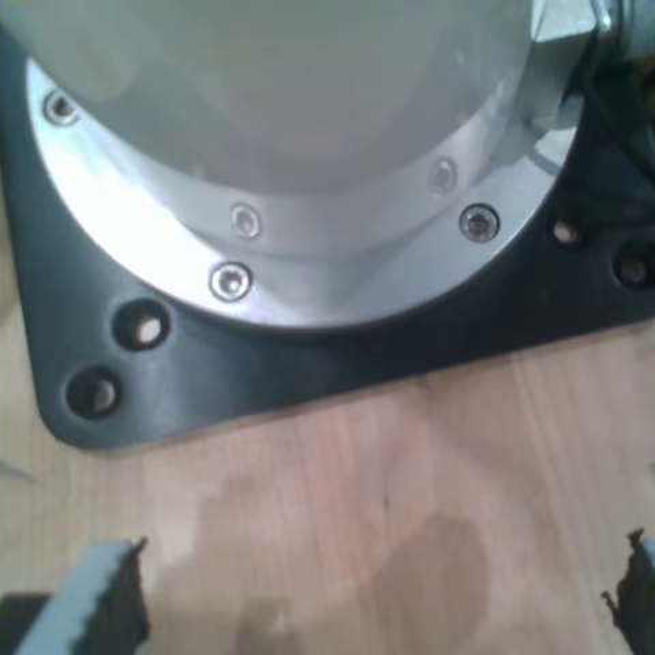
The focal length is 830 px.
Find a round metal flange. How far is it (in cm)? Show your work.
Pixel: (386, 249)
Edge pixels: (55, 184), (519, 233)
Size in pixels = √((519 − 55)² + (233 − 184)²) = 467 px
Actual size ≈ 10.0 cm
Distance from the camera = focal length × actual size ÷ size in pixels = 830 × 10.0 ÷ 467 = 17.8 cm
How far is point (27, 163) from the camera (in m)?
0.191
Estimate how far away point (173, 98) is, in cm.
11.5
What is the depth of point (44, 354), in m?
0.184
